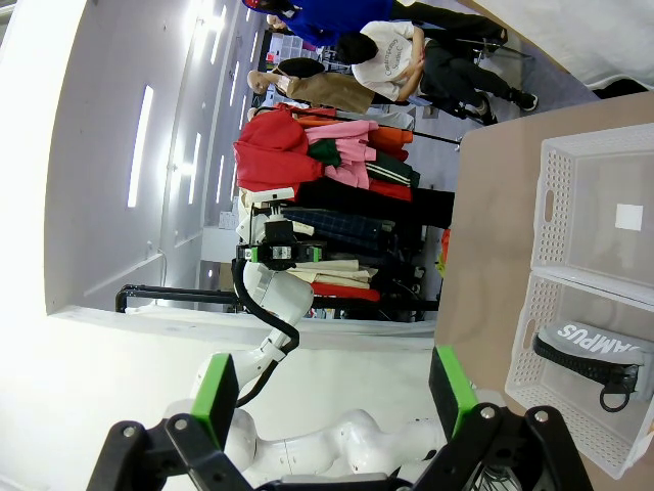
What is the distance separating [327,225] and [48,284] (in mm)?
1592

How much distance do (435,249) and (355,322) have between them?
3.267 feet

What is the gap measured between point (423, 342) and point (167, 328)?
1476 millimetres

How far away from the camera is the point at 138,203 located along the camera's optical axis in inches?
117.70

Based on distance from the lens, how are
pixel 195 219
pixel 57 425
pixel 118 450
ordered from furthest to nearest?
pixel 195 219, pixel 57 425, pixel 118 450

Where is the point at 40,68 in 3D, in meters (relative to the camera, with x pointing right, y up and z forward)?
(-1.565, 1.001, 1.394)

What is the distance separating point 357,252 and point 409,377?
0.774m

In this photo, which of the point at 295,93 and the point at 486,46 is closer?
the point at 486,46

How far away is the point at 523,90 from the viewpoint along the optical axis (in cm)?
178.6

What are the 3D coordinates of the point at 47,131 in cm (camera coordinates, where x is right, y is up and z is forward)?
(-146.9, 63.2, 147.6)

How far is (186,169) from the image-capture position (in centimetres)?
437.5

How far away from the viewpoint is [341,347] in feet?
6.361

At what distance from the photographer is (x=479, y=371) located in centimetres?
76.0

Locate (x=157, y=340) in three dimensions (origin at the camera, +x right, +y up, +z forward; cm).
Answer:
(-87.0, -44.9, 173.1)

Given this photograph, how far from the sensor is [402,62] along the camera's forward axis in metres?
1.894

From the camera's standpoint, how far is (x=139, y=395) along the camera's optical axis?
1739 millimetres

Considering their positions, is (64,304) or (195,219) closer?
(64,304)

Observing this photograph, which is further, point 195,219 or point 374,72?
point 195,219

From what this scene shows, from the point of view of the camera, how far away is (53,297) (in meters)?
1.696

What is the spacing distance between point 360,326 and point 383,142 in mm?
1151

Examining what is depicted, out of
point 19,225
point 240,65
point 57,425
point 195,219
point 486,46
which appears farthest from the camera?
point 240,65

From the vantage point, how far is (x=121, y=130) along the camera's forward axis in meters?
2.398

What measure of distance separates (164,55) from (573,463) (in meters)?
3.732
